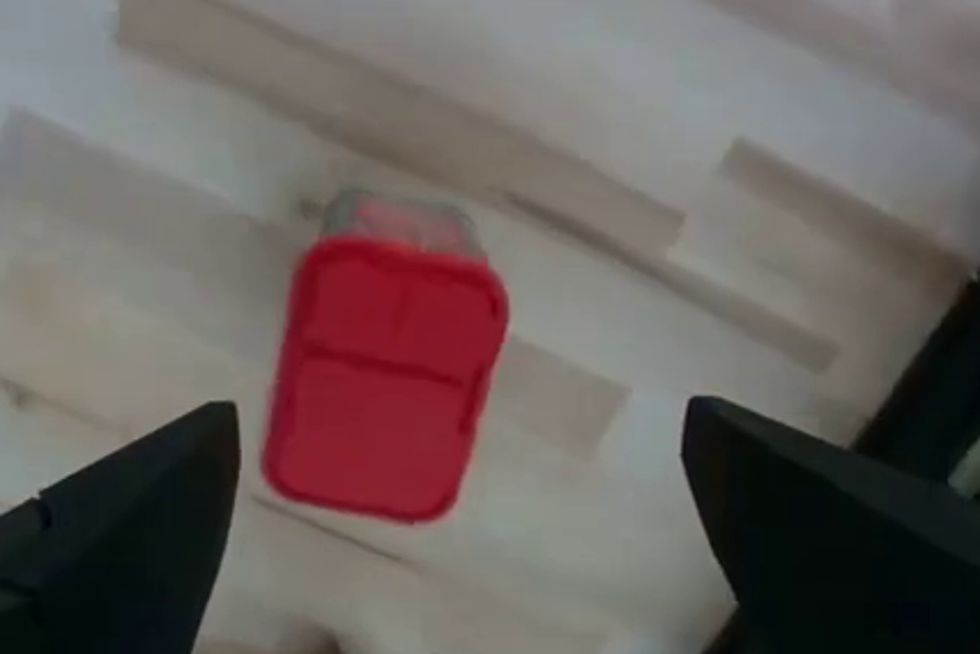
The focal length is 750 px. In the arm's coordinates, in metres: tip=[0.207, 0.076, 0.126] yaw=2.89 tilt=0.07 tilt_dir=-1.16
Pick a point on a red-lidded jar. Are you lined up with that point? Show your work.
Red-lidded jar: pixel (385, 376)
Going straight down, the gripper lands at: (469, 320)
Error right in the picture ~ -0.018 m
Error up in the picture ~ -0.014 m
Picture right, in the arm's axes = (cos(yaw), sin(yaw)) = (cos(2.89), sin(2.89)) = (-0.969, 0.249)
Picture up, in the arm's axes = (-sin(yaw), cos(yaw)) = (-0.249, -0.969)
Move = error right * picture right + error up * picture up = -0.018 * (-0.969, 0.249) + (-0.014) * (-0.249, -0.969) = (0.021, 0.009) m
Goal = tip + move = (0.207, 0.076) + (0.021, 0.009) = (0.228, 0.085) m
Length of the move = sqrt(0.021**2 + 0.009**2) = 0.023 m
Lined up (within 0.02 m)? 0.023 >= 0.02, so no
